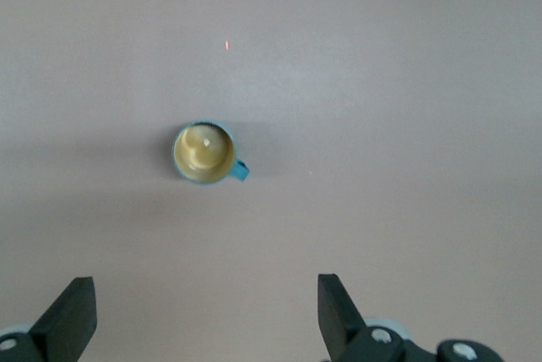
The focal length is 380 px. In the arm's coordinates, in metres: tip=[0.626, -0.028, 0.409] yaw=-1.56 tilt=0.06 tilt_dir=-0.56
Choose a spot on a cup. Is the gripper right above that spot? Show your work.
Cup: at (204, 154)
Where the gripper would land: (214, 166)
Error right in the image ≈ -0.015 m
Error up in the image ≈ 0.018 m
Image right, in the arm's axes = (cos(yaw), sin(yaw)) = (cos(-1.56), sin(-1.56)) = (0.011, -1.000)
Image up, in the arm's axes = (-sin(yaw), cos(yaw)) = (1.000, 0.011)
Move = error right * image right + error up * image up = -0.015 * (0.011, -1.000) + 0.018 * (1.000, 0.011) = (0.018, 0.015) m
New position = tip + move = (0.626, -0.028) + (0.018, 0.015) = (0.644, -0.013) m
Distance to move = sqrt(0.018^2 + 0.015^2) = 0.023 m
Lined up (within 0.02 m)? 0.023 >= 0.02, so no
